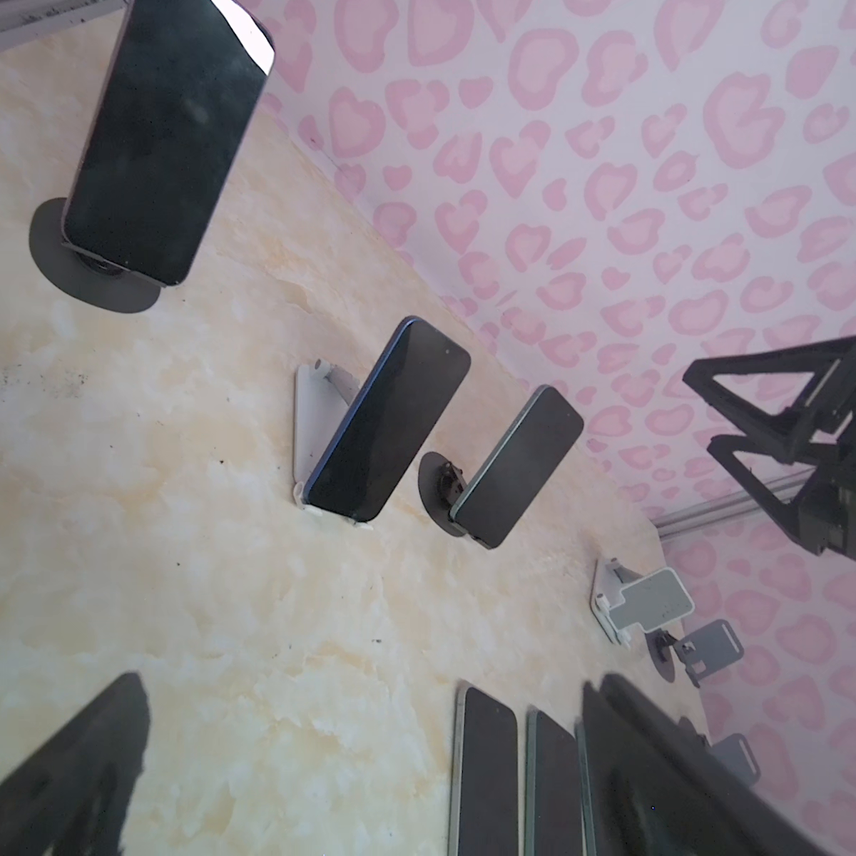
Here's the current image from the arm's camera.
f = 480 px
Should the phone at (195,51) go left or right, in this view, to end up in line with the gripper?
[1] right
[2] left
1
In the image, to move the dark stand at (115,289) to the phone, is the direction down or up?
[1] up
[2] down
1
To avoid a collision with the dark stand at (115,289), should the gripper sidestep left or right?
[1] left
[2] right
2
